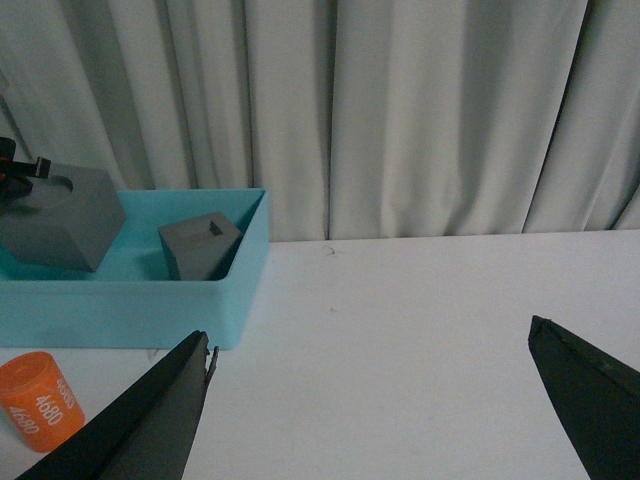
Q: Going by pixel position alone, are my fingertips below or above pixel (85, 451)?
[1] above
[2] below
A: [1]
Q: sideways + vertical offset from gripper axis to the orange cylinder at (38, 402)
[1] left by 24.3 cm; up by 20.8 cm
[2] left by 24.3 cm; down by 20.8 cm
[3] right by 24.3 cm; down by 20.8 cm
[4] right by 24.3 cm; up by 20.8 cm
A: [2]
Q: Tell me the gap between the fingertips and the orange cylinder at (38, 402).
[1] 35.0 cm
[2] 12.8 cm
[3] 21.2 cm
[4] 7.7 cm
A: [1]
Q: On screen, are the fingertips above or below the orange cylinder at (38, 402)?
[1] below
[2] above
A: [2]
